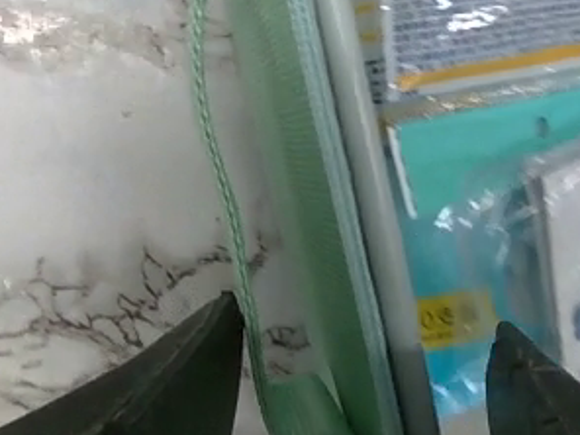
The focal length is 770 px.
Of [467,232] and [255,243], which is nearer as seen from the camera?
[467,232]

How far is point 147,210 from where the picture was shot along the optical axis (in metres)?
0.197

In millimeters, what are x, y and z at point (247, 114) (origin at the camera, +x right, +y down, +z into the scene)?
(-10, -26, 198)

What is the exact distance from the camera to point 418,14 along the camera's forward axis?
15.9 cm

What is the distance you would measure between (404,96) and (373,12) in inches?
0.73

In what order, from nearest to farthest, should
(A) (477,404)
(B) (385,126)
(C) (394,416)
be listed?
(C) (394,416), (B) (385,126), (A) (477,404)

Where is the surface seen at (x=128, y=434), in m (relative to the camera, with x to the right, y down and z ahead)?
(-0.020, 0.026, 0.096)

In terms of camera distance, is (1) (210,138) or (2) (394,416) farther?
(1) (210,138)

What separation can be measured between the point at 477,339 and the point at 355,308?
0.221 feet

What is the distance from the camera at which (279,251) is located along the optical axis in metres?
0.203

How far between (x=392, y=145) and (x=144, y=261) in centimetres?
7.5

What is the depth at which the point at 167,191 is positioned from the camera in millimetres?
197

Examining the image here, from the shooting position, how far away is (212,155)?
0.196 metres

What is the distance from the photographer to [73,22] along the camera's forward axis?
0.189 meters

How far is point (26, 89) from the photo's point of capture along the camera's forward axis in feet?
0.621

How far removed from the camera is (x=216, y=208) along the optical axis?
200 mm

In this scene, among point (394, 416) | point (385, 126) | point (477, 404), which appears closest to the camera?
point (394, 416)

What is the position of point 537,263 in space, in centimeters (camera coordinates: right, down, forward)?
(5.7, 1.1, 17.0)

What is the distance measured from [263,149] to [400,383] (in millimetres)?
84

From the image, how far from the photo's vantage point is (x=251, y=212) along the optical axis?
0.201 m

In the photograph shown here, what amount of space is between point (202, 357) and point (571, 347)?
3.63 inches

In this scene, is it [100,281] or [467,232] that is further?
[100,281]

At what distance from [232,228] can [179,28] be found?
51mm
